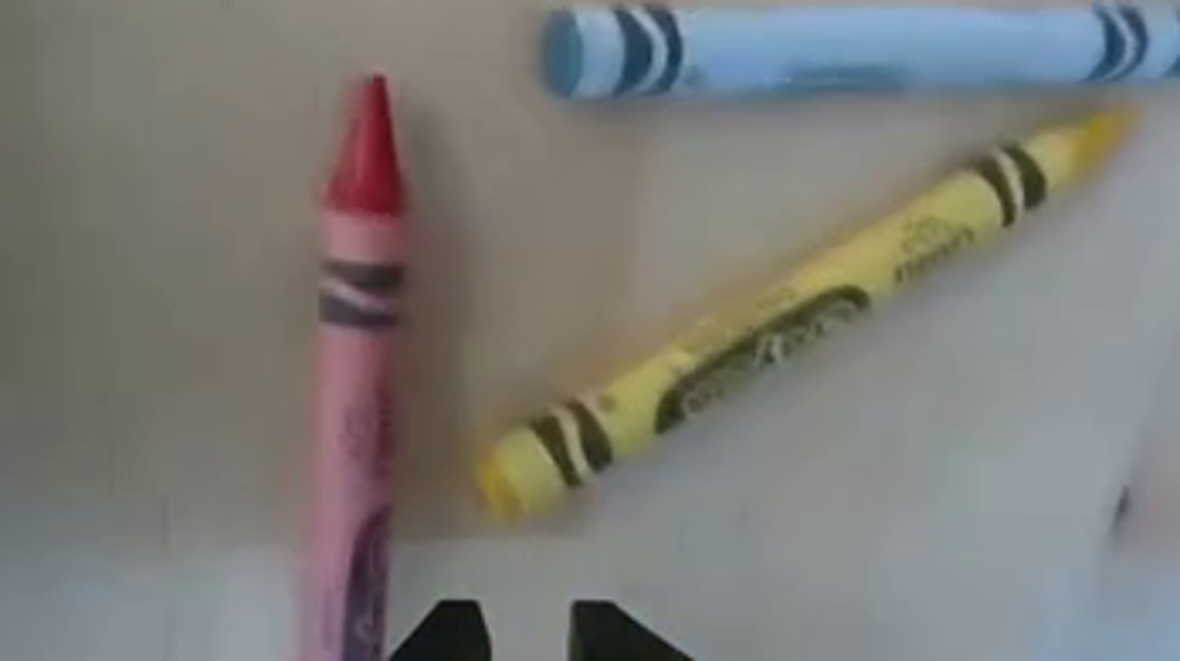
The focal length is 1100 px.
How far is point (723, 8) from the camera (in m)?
0.119
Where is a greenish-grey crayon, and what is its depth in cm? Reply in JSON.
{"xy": [873, 45], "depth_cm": 12.3}
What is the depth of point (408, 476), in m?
0.126
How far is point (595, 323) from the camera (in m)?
0.127
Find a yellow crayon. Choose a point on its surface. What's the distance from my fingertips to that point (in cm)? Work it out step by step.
Where the fingertips would meet: at (536, 658), depth ≈ 11.0 cm
Yellow crayon: at (801, 313), depth ≈ 13.1 cm
Forward = object depth − fingertip depth = 13.1 − 11.0 = 2.1 cm
Right of the fingertips ≈ 3.4 cm
Down from the fingertips ≈ -3.7 cm
Total distance = √(forward² + right² + down²) = √(2.1² + 3.4² + (-3.7)²) = 5.4 cm
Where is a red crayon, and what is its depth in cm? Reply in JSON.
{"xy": [357, 357], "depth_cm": 11.6}
